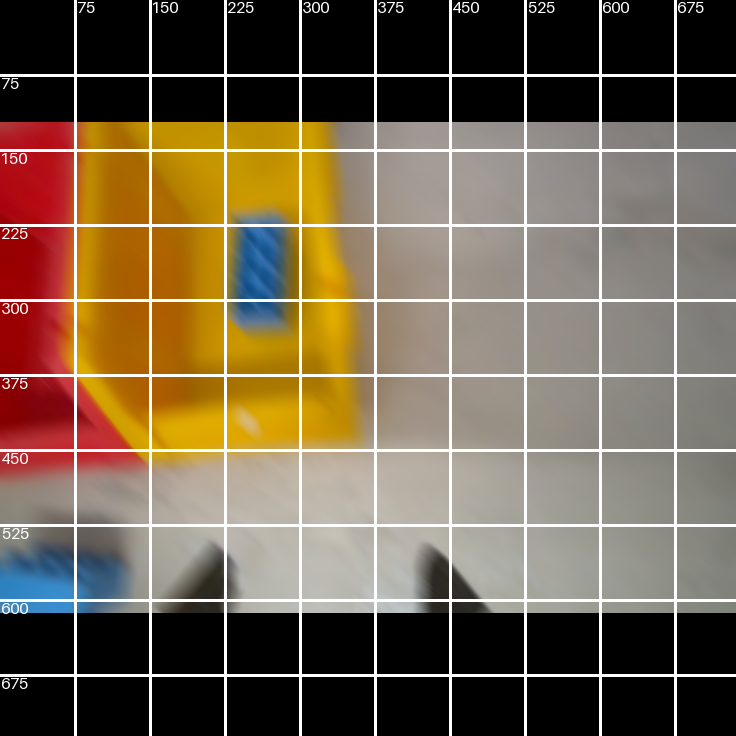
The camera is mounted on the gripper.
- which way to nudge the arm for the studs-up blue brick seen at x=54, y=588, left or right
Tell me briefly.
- It's left for the studs-up blue brick seen at x=54, y=588.
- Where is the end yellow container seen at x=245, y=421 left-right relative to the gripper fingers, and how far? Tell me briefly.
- About 1.7 inches left, I think.
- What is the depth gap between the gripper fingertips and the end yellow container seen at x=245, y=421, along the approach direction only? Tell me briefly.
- 3.1 inches along the approach axis.
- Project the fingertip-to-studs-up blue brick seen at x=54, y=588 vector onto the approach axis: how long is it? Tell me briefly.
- It's 2.0 inches.
